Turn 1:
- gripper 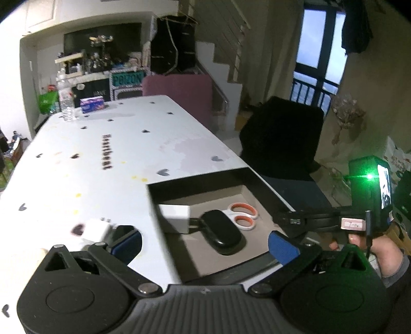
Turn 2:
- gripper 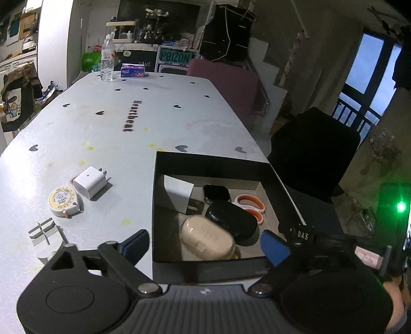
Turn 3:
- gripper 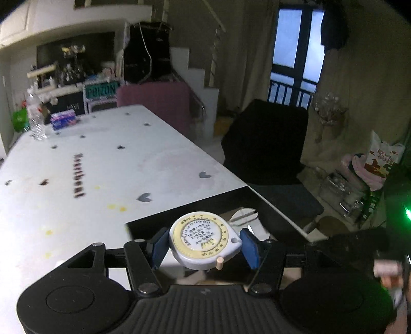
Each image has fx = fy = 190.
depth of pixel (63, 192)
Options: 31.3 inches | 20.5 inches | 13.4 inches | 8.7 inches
13.4 inches

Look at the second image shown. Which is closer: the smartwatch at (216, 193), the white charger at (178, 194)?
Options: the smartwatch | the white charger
the white charger

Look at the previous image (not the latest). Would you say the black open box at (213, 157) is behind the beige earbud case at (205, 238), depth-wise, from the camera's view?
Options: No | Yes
Yes

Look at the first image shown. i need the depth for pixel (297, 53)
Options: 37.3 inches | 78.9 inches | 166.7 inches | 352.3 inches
78.9 inches

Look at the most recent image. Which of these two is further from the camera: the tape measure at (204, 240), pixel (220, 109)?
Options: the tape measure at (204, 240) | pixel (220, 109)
pixel (220, 109)

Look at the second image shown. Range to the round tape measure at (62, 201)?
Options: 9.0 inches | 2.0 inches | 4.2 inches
9.0 inches

